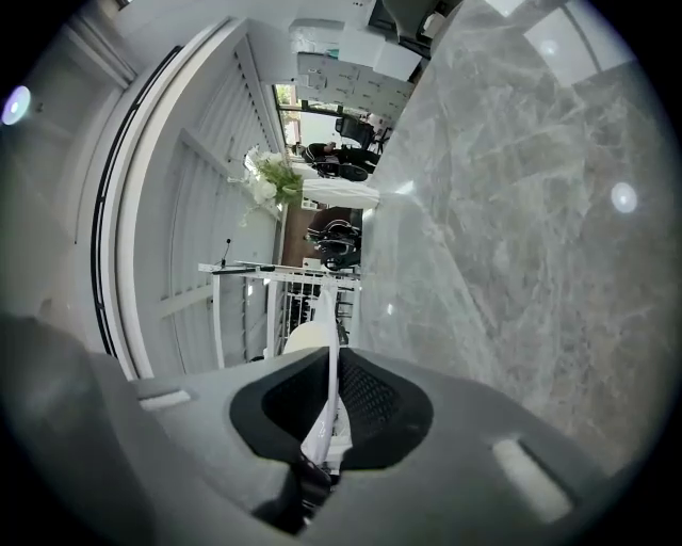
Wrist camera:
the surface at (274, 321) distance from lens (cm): 110.6
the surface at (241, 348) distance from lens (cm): 154.9
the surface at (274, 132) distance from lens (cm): 329.9
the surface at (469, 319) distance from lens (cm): 13.8
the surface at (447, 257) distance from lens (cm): 18.1
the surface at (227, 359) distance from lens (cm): 115.8
